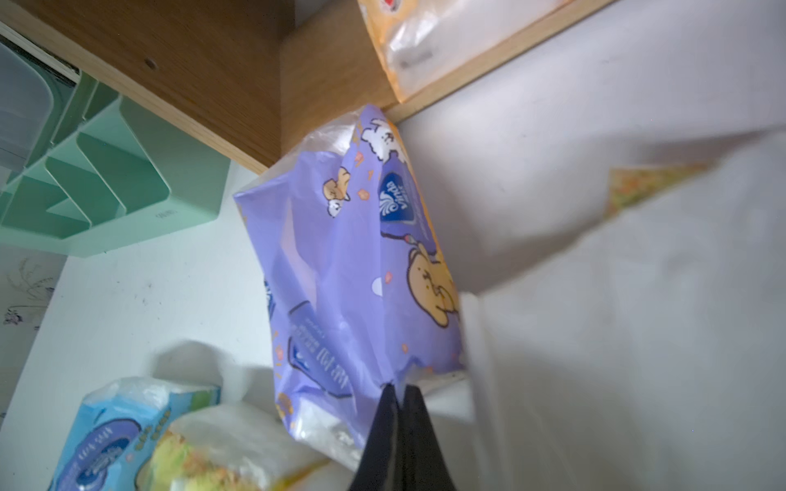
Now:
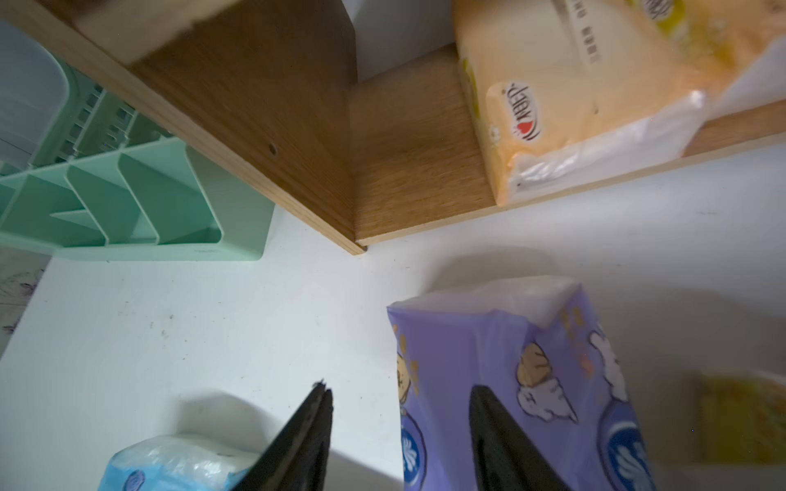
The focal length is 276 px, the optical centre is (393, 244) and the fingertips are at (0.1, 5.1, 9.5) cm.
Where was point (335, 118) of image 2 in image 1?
[257, 64]
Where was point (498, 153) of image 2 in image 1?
[370, 31]
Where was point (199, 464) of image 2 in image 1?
[148, 389]
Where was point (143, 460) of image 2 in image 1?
[105, 394]
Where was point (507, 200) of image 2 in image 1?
[403, 91]
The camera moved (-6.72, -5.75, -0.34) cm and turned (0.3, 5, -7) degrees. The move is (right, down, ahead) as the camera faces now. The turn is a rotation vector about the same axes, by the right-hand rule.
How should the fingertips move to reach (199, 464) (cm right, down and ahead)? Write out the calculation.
In image 1: (148, 389)
Lens distortion: small
Without the rotation = (148, 389) rotated by (-0.3, -5, 7) degrees = (82, 369)
Disparity in x = 82 - 199 = -117 px
Pixels from centre = 82 - 393 = -311 px
Depth = (focal length * move right - pixels from centre * move ahead) / disparity = (276 * (-6.72) - (-311) * (-0.34)) / (-117) = (-1854.72 - 105.74) / (-117) = -1960.46 / (-117) = 16.8 cm
Right of the camera ~ -11.8 cm
Down from the camera ~ 12.5 cm
From the fingertips = (right, down, depth) - fingertips = (-11.8, 12.5, 16.8) - (0.1, 5.1, 9.5) = (-11.9, 7.4, 7.3) cm
Is that point where the fingertips would close? no
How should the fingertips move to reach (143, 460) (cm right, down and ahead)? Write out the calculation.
In image 1: (105, 394)
Lens distortion: small
Without the rotation = (105, 394) rotated by (-0.3, -5, 7) degrees = (30, 370)
Disparity in x = 30 - 143 = -113 px
Pixels from centre = 30 - 393 = -363 px
Depth = (focal length * move right - pixels from centre * move ahead) / disparity = (276 * (-6.72) - (-363) * (-0.34)) / (-113) = (-1854.72 - 123.42) / (-113) = -1978.14 / (-113) = 17.5 cm
Right of the camera ~ -16.0 cm
Down from the camera ~ 12.8 cm
From the fingertips = (right, down, depth) - fingertips = (-16.0, 12.8, 17.5) - (0.1, 5.1, 9.5) = (-16.1, 7.7, 8.0) cm
Is that point where the fingertips would close? no
